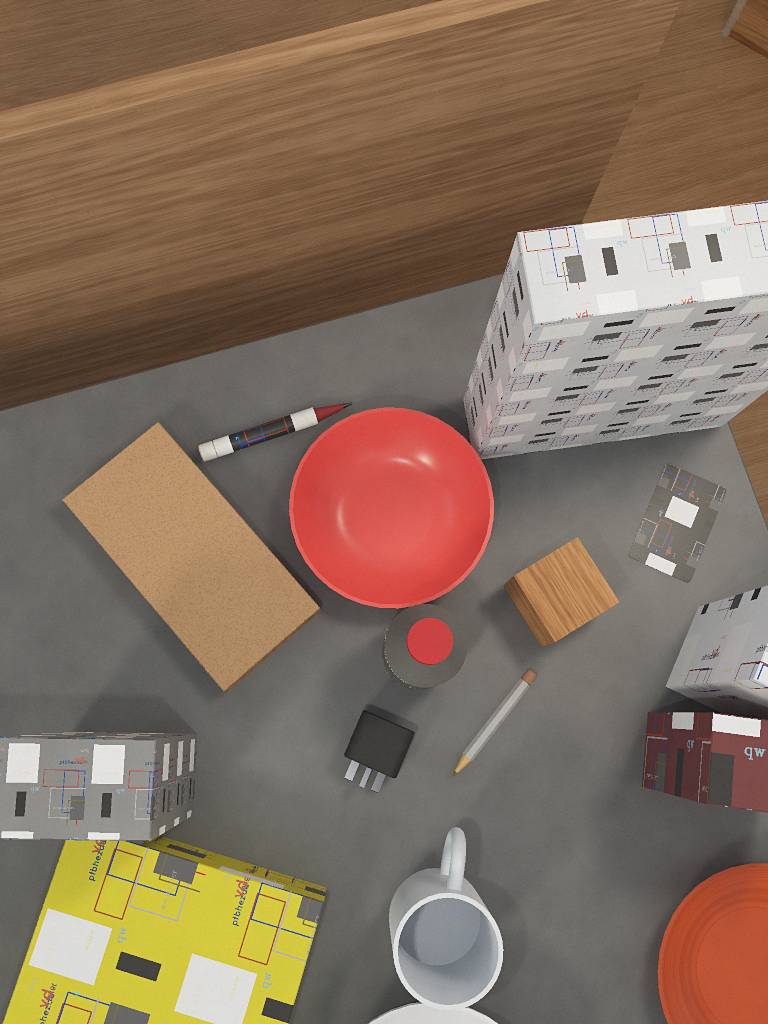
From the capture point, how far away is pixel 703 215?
55.6 centimetres

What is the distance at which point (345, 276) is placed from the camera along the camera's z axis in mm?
1049

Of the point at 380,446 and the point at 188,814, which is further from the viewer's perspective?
the point at 380,446

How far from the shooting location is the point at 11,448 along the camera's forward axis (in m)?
0.834

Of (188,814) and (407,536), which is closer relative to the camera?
(188,814)

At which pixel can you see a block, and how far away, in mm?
[560,592], 763 mm

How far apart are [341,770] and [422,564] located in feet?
0.564

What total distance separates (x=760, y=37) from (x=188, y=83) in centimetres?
124.5

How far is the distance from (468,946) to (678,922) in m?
0.156

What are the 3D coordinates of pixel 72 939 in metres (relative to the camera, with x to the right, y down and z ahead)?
(-0.215, 0.295, 0.707)

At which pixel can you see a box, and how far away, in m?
(95, 785), 0.627 m

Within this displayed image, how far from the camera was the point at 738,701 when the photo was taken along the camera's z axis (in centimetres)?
72.2

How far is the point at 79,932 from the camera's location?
27.87 inches

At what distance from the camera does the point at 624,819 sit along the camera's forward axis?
0.788 meters

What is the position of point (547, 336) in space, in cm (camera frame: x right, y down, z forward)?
(9.0, -9.7, 56.6)

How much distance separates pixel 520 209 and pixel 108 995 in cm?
77.7

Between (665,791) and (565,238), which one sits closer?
(565,238)

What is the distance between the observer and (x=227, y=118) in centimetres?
72.8

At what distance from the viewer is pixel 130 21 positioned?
1.597 meters
